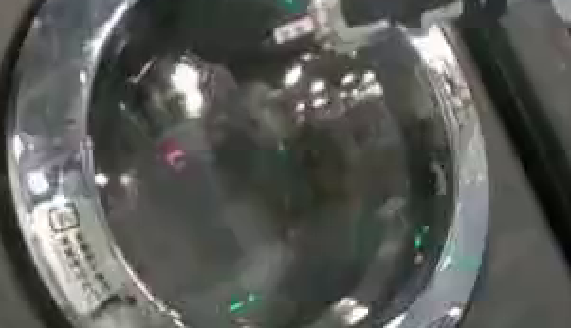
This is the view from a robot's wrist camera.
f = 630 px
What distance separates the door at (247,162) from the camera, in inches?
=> I'd say 27.9 in.
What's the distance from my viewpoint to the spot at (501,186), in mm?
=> About 850 mm from the camera.
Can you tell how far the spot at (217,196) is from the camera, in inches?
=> I'd estimate 26.9 in.
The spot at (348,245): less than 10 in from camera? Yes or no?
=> No
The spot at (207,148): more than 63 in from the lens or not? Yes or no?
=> No
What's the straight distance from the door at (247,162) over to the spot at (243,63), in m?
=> Around 0.114 m.
